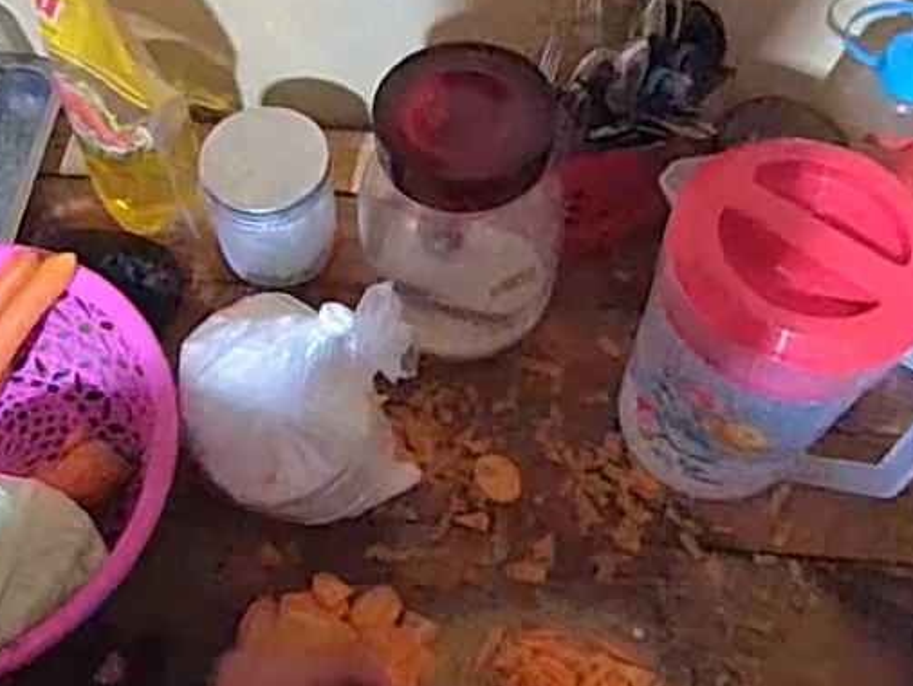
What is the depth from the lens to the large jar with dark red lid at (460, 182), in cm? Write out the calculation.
Edge pixels: (460, 40), (460, 362)
Real size across the line of sight ≈ 20.4 cm
Size in pixels = 362 - 40 = 322 px
Focal length ≈ 1030 px
Distance from the camera = focal length * real size / size in pixels = 1030 * 20.4 / 322 = 65.3 cm
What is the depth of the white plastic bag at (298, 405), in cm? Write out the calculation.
Edge pixels: (176, 366), (411, 366)
Real size across the line of sight ≈ 13.7 cm
Size in pixels = 411 - 176 = 235 px
Distance from the camera = focal length * real size / size in pixels = 1030 * 13.7 / 235 = 60.0 cm
